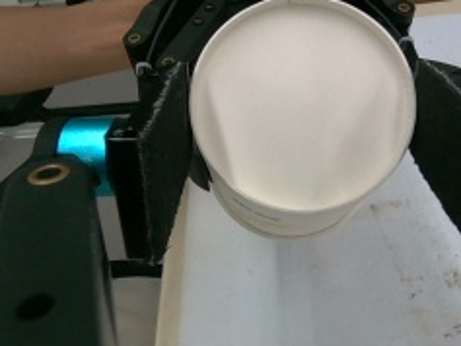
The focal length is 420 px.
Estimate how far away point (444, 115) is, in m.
0.092
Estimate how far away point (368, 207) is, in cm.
31.8
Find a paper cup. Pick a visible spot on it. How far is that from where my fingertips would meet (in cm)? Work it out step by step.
Where the fingertips would meet: at (301, 140), depth ≈ 11.2 cm
Paper cup: at (304, 103), depth ≈ 10.2 cm
Forward = object depth - fingertip depth = 10.2 - 11.2 = -1.0 cm
Right of the fingertips ≈ 0.0 cm
Down from the fingertips ≈ -0.9 cm
Straight-line distance = √(forward² + right² + down²) = √((-1.0)² + 0.0² + (-0.9)²) = 1.3 cm
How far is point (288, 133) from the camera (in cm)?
10.2
